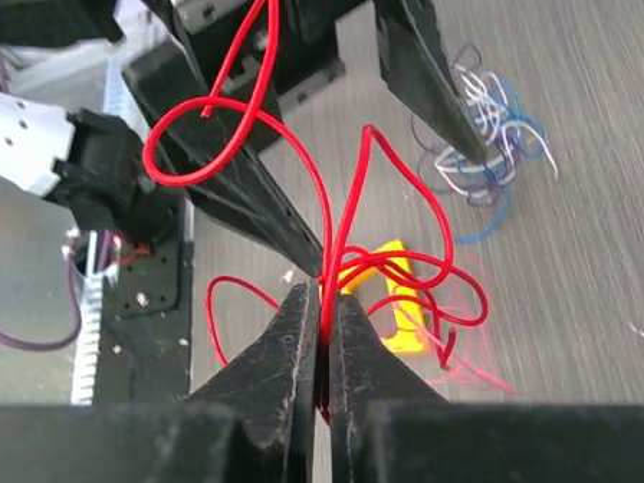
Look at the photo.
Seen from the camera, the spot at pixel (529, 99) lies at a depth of 54.8 cm.
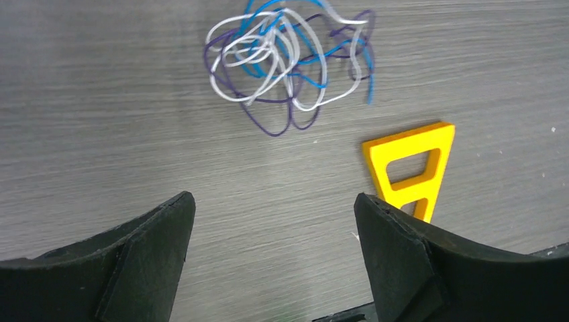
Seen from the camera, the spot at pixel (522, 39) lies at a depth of 29.5 cm.
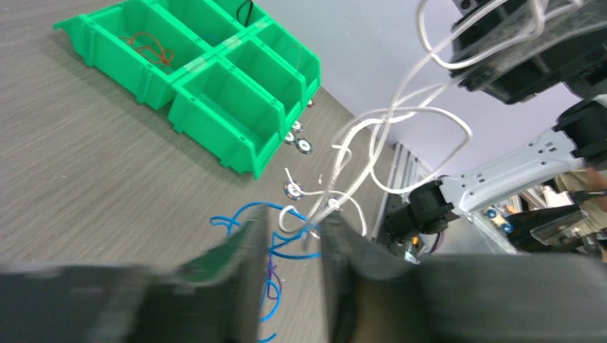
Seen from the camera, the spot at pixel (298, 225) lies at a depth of 53.4 cm.
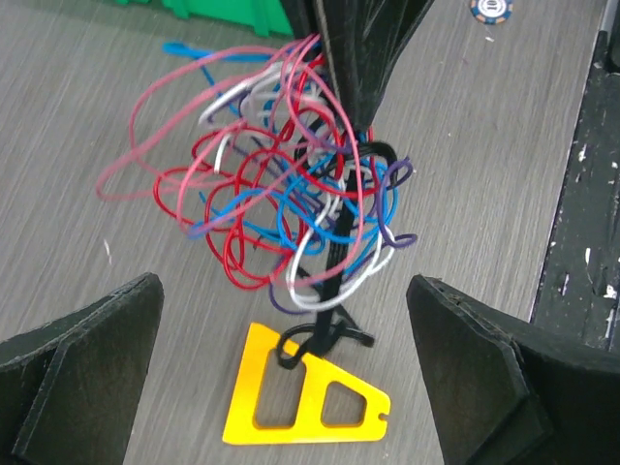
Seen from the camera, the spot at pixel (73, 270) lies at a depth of 38.2 cm.
